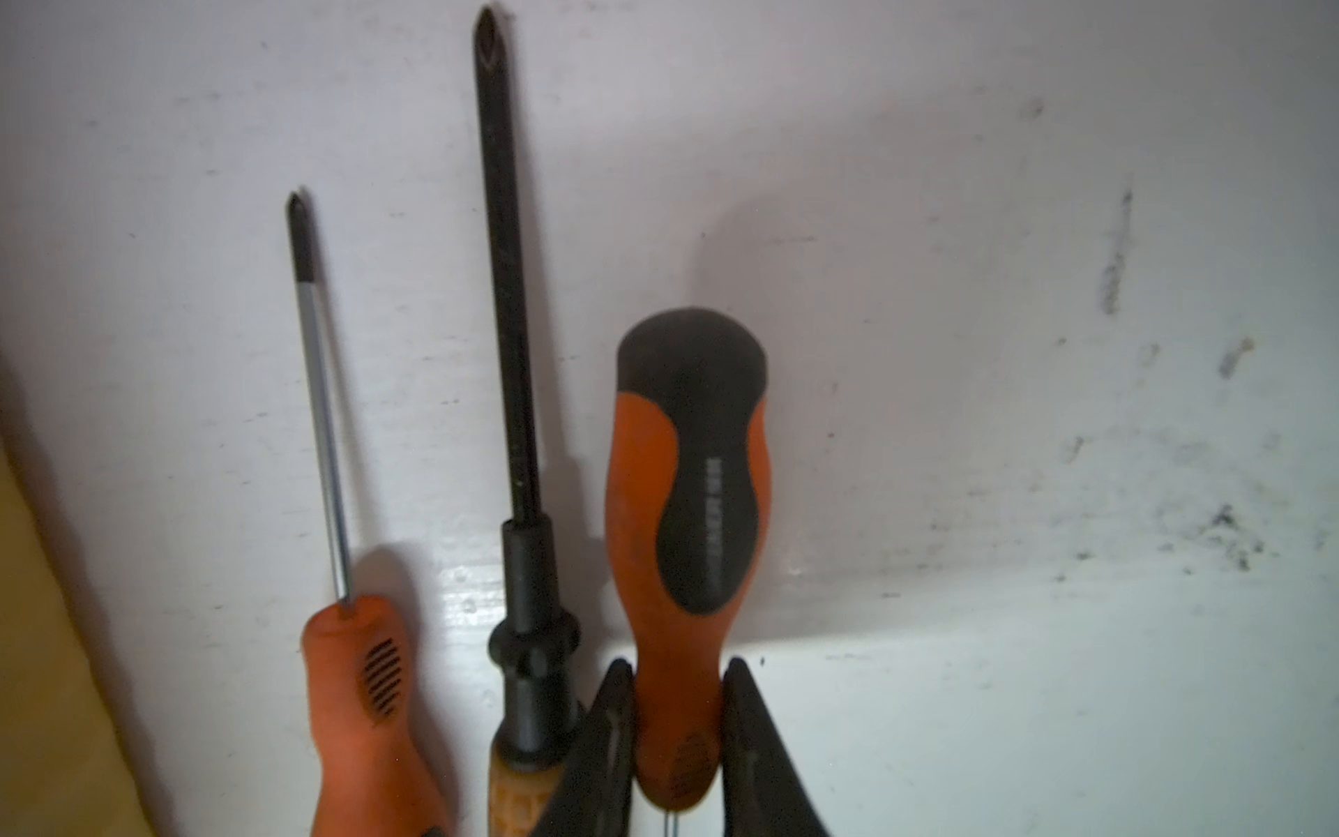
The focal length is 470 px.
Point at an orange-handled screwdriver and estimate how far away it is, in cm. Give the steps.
Position in the image: (690, 469)
Endpoints: (608, 554), (755, 564)
Size in the image = sqrt((755 - 608)**2 + (564 - 554)**2) = 147 px
Actual size ~ 2.3 cm
Distance = focal length * actual size / size in the image = 470 * 2.3 / 147 = 7.4 cm
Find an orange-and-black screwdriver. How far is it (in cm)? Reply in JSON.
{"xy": [379, 789], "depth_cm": 9.3}
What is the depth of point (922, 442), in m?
0.096
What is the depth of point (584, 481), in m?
0.096
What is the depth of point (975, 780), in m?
0.116
